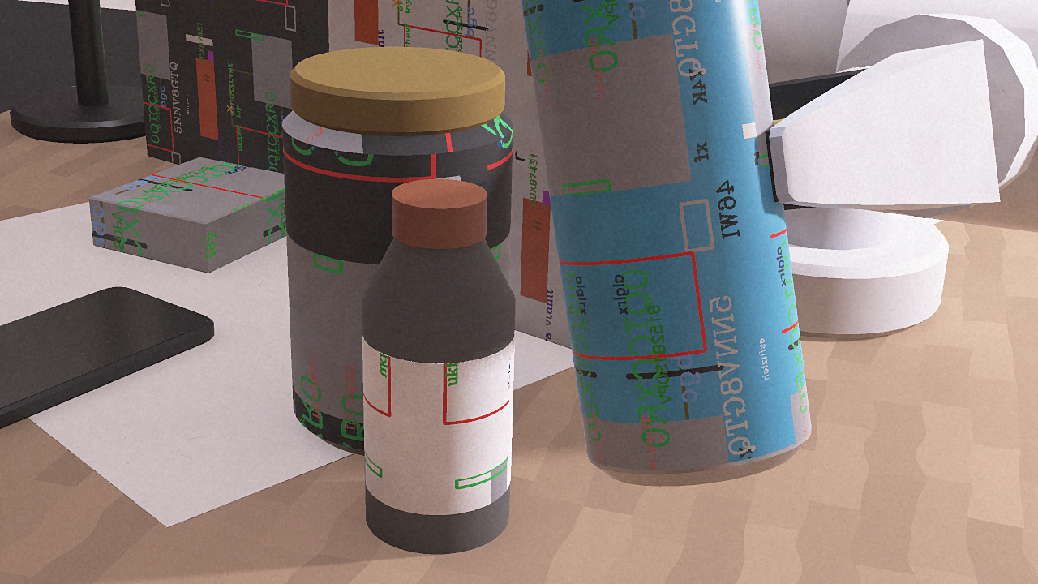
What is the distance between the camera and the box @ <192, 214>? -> 66.8 centimeters.
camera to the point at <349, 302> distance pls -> 47.4 centimeters.
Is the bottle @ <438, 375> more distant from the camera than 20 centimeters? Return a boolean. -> True
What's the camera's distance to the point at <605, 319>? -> 29.9 centimeters.
